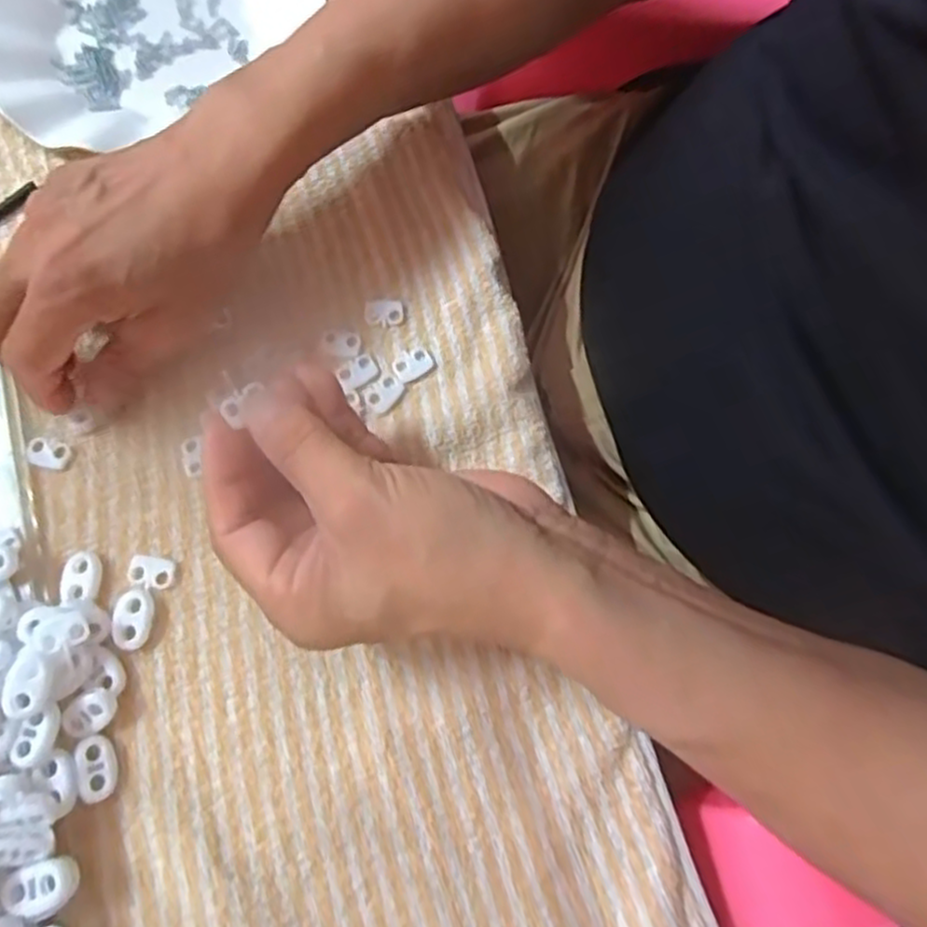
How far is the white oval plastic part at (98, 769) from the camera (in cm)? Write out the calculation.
Opposite edges: (91, 735), (100, 802)
Real span ≈ 2.5 cm
Span in pixels = √((100 - 91)² + (802 - 735)²) = 68 px
Focal length ≈ 750 px
Distance = focal length × real span / span in pixels = 750 × 2.5 / 68 = 27.6 cm
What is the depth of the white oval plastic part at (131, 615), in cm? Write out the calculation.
Opposite edges: (138, 586), (127, 652)
Real span ≈ 2.7 cm
Span in pixels = √((138 - 127)² + (652 - 586)²) = 67 px
Distance = focal length × real span / span in pixels = 750 × 2.7 / 67 = 30.2 cm
